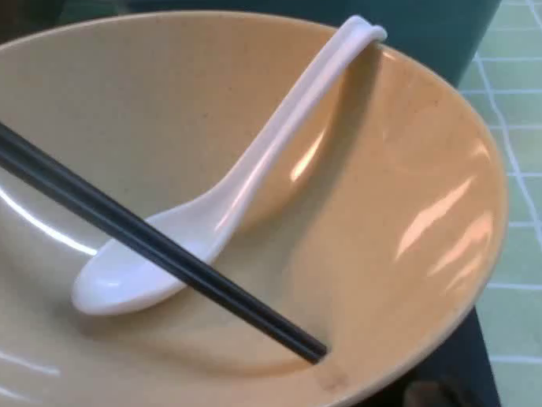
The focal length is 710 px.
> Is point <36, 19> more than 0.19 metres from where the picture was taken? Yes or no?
Yes
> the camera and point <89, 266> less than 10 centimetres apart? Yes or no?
No
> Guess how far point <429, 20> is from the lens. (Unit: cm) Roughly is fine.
Approx. 34 centimetres
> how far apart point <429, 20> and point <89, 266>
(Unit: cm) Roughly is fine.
Approx. 19 centimetres
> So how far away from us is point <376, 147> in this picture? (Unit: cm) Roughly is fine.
Approx. 27 centimetres
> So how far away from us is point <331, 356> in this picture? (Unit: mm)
Approx. 234 millimetres
